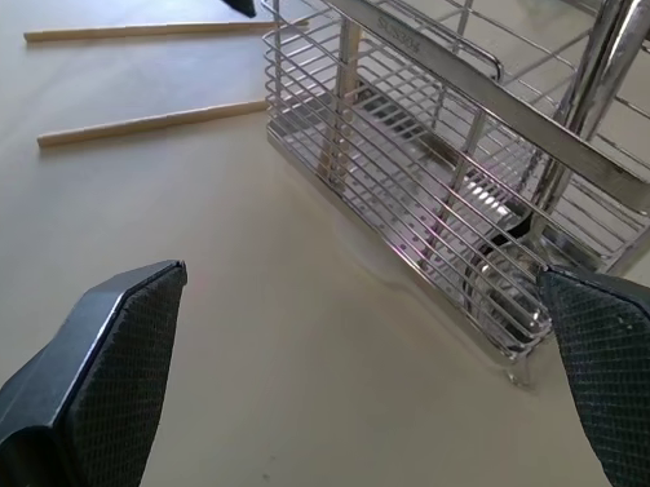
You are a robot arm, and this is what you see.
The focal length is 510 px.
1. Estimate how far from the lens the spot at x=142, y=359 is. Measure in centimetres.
About 7.7 cm.
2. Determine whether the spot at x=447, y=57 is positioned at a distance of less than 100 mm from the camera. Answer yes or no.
No.
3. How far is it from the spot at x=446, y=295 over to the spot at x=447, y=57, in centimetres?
About 13.6 cm.
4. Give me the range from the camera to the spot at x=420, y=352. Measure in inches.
About 10.4 in.
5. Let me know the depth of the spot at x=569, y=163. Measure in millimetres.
About 157 mm.
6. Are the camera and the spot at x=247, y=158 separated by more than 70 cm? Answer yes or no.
No.
